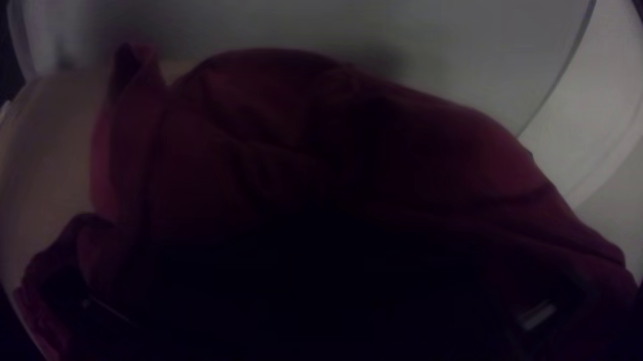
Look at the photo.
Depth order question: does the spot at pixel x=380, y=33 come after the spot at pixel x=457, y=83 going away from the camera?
nope
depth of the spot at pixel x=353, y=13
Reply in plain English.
27.7 cm from the camera.
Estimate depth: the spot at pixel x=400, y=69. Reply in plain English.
34.3 cm or so.
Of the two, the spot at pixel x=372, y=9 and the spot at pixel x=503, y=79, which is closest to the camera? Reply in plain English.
It's the spot at pixel x=372, y=9.
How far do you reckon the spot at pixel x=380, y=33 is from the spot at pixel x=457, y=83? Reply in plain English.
It comes to 16.7 cm.
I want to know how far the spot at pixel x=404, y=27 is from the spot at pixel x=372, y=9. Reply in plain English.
Close to 5.4 cm.
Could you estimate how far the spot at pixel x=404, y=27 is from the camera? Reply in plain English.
Close to 28.3 cm.
